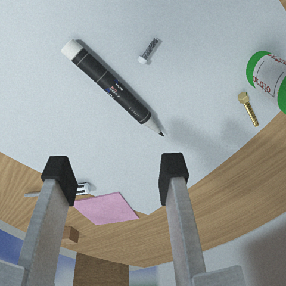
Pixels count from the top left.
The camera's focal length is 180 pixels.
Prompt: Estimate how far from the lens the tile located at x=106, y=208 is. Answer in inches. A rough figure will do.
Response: It's roughly 13in from the lens.

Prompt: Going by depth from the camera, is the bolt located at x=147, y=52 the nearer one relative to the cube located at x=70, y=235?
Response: Yes

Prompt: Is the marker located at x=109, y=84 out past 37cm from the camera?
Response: No

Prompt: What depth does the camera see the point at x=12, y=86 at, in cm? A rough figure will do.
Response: Somewhere near 16cm.

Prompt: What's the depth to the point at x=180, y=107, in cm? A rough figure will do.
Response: That's 20cm.

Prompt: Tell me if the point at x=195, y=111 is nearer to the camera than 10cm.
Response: No

